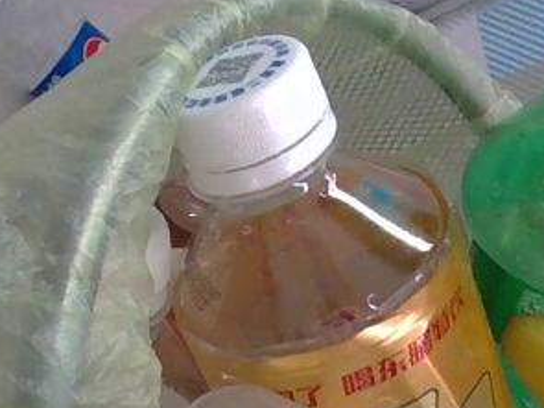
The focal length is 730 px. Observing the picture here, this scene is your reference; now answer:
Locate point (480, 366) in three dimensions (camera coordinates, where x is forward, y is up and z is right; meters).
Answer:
(0.159, -0.036, 0.046)

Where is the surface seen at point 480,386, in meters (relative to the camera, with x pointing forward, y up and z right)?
(0.159, -0.040, 0.046)

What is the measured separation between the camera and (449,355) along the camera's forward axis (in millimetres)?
148

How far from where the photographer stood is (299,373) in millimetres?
137

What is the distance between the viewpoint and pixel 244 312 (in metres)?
0.142

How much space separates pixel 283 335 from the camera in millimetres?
138

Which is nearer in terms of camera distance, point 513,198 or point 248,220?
point 248,220

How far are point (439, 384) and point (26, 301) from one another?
0.088m

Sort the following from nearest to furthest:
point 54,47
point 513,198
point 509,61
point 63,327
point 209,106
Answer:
point 63,327
point 209,106
point 513,198
point 54,47
point 509,61

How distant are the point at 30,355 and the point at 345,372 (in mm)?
64

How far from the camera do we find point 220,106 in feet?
0.430

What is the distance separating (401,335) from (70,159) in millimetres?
69

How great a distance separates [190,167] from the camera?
5.45 inches

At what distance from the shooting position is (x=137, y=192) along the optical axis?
116mm

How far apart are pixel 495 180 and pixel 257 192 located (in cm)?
6.6

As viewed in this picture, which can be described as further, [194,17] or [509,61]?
[509,61]

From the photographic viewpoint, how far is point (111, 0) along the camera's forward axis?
21.62 inches

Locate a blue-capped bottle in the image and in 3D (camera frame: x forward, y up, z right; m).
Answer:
(24,23), at (0.478, 0.118, -0.162)

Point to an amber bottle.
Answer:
(345, 335)
